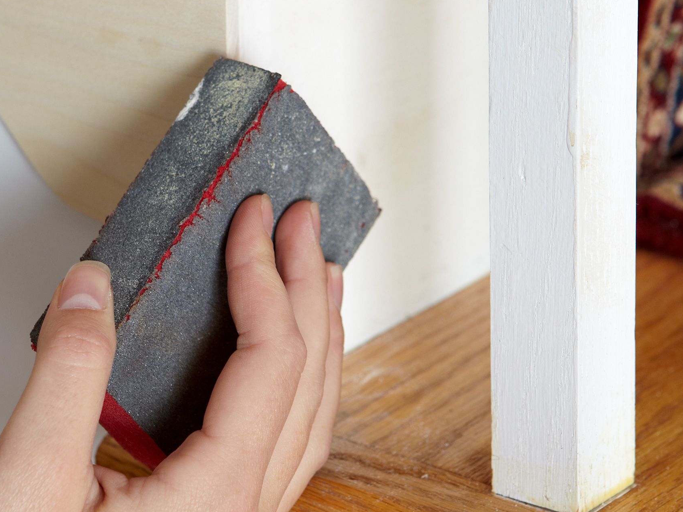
Lengthwise, the sanding sponge at pixel 194,236 comes in at around 0.11 metres.
To grasp the sanding sponge at pixel 194,236, the gripper must open about 0.07 metres.
Looking through the camera, the sanding sponge at pixel 194,236 is about 0.45 metres away.
